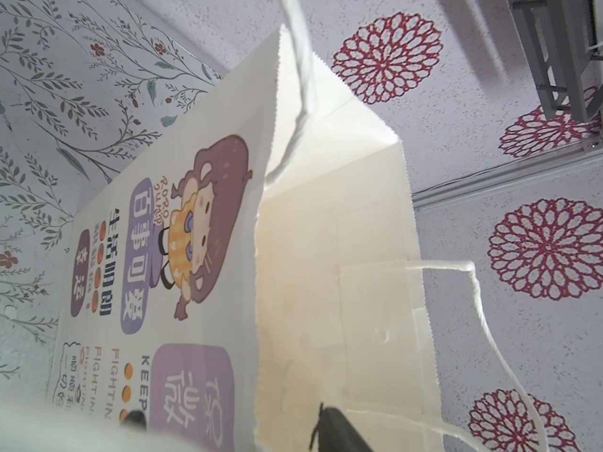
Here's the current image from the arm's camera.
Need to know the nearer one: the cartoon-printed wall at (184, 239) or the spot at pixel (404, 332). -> cartoon-printed wall at (184, 239)
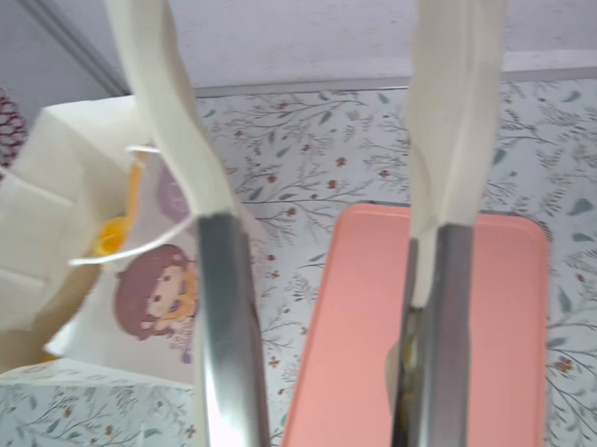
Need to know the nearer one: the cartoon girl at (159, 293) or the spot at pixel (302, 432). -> cartoon girl at (159, 293)
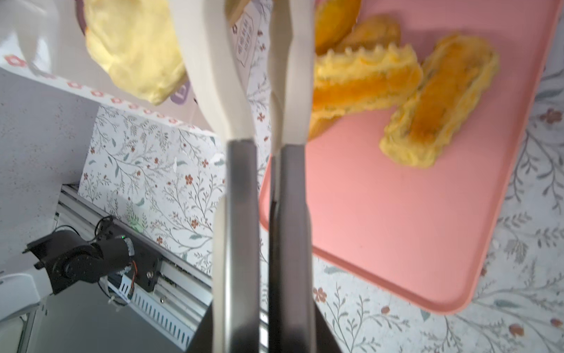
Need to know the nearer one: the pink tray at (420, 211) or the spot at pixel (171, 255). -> pink tray at (420, 211)
